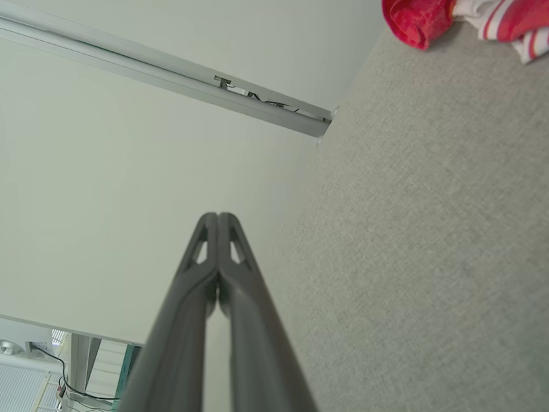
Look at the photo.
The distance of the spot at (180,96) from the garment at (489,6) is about 21.9 inches.
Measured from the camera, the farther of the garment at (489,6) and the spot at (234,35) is the spot at (234,35).
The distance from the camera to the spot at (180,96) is 25.2 inches.
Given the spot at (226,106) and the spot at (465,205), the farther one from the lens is the spot at (226,106).
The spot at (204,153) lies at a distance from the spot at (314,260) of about 18.8 inches.
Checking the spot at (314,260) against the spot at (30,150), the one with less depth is the spot at (314,260).
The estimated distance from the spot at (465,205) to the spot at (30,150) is 32.8 inches.
